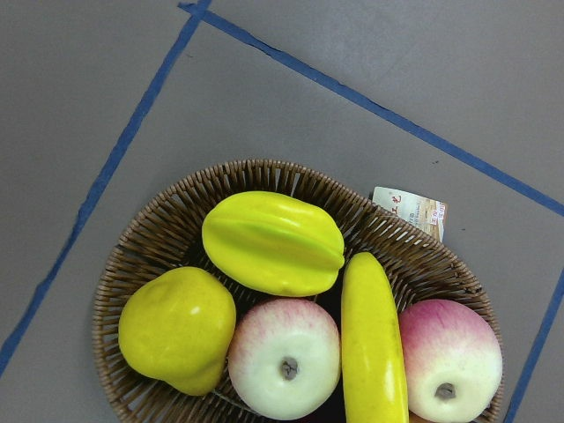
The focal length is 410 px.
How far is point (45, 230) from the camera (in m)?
0.318
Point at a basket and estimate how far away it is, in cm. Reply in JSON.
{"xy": [161, 240], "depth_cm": 30.7}
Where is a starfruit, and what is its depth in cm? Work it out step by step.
Location: (273, 241)
Edges: (203, 224), (343, 262)
Apparent size = √((343 - 203)² + (262 - 224)²) = 145 px
Physical size ≈ 10.2 cm
Distance = focal length · physical size / apparent size = 410 · 10.2 / 145 = 28.8 cm
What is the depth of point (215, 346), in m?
0.265
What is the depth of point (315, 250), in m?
0.277
